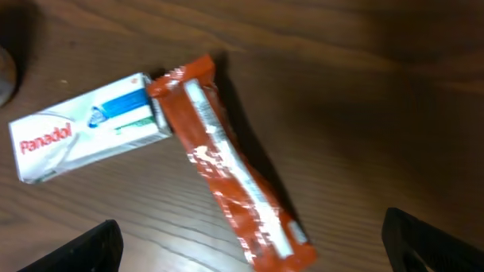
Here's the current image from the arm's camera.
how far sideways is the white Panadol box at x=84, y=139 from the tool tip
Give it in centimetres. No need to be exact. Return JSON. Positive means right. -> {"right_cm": -13}
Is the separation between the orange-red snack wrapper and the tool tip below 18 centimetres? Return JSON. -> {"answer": true}
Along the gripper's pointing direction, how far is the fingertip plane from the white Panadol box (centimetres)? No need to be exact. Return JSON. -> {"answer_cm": 11}
